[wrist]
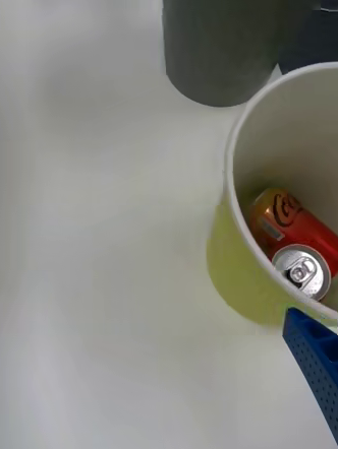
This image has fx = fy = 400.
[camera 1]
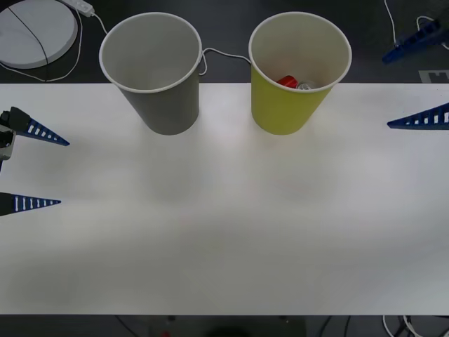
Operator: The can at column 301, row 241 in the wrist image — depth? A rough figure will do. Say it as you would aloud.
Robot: forty-six centimetres
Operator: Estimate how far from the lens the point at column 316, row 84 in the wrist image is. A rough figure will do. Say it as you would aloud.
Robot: thirty-three centimetres
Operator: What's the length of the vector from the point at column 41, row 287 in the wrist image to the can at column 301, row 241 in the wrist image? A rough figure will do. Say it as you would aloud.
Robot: thirty-one centimetres
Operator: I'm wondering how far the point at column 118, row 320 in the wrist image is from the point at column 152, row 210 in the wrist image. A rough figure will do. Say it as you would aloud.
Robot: fifteen centimetres
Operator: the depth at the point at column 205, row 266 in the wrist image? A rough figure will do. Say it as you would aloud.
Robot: fifty-one centimetres
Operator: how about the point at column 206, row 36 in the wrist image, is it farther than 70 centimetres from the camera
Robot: no
